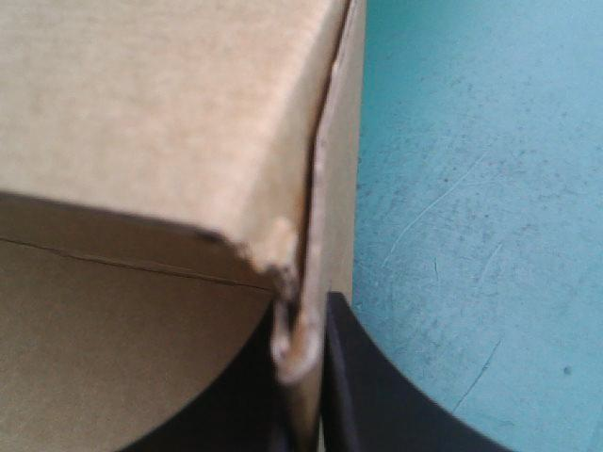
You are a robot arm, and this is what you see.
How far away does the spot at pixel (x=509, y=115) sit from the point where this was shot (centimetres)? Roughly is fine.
29 cm
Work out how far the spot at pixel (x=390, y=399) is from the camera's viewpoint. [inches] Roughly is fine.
3 in
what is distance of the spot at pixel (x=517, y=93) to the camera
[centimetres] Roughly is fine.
30 cm
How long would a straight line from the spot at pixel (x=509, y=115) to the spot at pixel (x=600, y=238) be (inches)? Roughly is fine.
4 in
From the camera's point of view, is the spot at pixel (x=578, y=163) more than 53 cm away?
no
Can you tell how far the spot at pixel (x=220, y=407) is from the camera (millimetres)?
71 mm
